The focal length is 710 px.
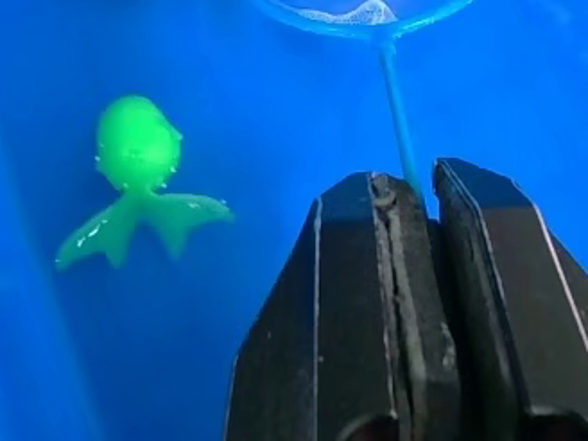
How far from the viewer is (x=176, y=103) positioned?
0.560ft

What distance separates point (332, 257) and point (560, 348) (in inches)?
0.90

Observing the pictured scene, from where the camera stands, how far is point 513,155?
0.175 m

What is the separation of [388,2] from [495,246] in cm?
12.5

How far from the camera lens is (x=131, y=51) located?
17.3 centimetres

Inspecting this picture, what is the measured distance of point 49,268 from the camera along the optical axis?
0.156 meters

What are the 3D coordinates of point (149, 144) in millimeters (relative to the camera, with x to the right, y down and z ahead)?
(-31, -17, 155)

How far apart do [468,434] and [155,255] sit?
0.106 metres

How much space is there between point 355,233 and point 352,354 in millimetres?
16

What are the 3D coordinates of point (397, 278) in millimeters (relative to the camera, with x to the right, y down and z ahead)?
(10, 6, 70)

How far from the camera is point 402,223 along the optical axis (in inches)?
3.05

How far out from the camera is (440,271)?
0.075m

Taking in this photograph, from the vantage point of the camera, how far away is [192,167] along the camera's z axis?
0.166 meters

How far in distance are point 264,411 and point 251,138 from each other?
115mm

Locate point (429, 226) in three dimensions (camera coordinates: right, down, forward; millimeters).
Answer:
(16, 1, 81)

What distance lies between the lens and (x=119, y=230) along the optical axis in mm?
156

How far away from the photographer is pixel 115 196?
16.2 centimetres
